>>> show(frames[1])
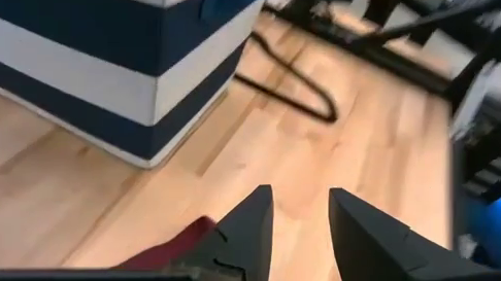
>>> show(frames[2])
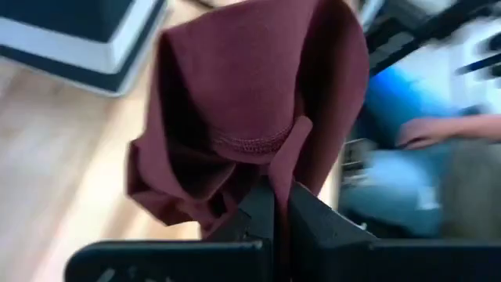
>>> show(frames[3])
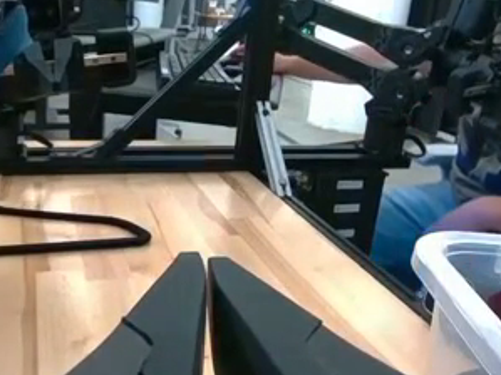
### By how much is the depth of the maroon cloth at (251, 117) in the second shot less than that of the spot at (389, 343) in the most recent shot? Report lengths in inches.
10.4 inches

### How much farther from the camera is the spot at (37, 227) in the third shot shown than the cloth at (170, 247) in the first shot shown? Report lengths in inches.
4.3 inches

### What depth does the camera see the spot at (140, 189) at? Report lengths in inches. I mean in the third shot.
20.6 inches

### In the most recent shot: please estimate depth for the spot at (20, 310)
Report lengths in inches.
13.4 inches

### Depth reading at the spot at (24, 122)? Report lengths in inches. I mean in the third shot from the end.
15.4 inches

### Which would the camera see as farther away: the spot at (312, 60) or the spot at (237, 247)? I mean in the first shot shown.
The spot at (312, 60)

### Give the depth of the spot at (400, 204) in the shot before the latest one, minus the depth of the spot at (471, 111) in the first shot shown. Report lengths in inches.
5.9 inches

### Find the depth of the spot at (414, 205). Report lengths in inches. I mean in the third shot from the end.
17.7 inches

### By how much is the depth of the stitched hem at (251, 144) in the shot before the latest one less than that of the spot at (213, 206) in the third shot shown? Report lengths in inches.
15.8 inches

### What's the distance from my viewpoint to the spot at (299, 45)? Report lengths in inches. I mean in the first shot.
25.5 inches

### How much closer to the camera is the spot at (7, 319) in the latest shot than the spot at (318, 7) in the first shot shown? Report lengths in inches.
13.8 inches

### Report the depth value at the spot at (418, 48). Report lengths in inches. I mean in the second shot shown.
26.7 inches

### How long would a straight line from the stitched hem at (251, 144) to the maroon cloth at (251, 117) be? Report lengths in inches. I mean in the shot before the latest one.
0.5 inches

